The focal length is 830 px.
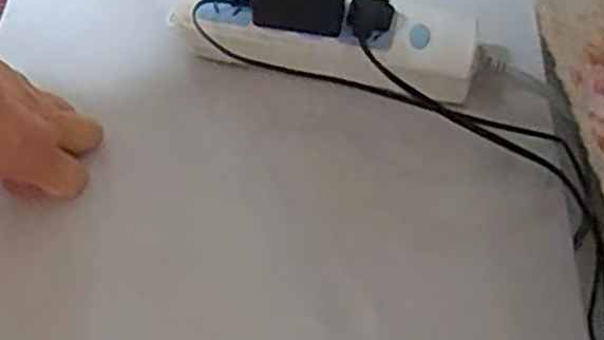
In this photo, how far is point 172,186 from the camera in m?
0.494

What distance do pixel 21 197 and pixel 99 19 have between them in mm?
177

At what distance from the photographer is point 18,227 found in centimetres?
47.3

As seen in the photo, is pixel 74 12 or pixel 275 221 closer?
pixel 275 221

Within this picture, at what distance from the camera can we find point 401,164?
1.635 feet

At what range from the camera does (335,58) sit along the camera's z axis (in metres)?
0.490

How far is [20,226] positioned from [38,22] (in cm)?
21.0

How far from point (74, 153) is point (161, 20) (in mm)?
132

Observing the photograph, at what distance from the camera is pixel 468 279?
1.498ft

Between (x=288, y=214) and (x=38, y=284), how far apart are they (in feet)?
0.473

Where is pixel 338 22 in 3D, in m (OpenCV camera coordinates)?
(0.022, -0.091, 0.505)

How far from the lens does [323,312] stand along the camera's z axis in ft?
1.478

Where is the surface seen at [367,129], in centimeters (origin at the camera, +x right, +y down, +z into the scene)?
(4.0, -2.5, 50.5)

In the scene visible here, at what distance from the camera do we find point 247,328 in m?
0.453

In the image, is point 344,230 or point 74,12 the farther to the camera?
point 74,12

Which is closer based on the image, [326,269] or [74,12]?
[326,269]

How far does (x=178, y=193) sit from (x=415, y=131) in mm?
144

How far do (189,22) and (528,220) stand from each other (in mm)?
236

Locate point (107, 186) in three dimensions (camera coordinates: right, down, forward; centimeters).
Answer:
(-11.5, 0.9, 49.0)

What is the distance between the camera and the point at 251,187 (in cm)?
50.2

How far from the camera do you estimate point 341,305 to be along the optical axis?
45.1 centimetres
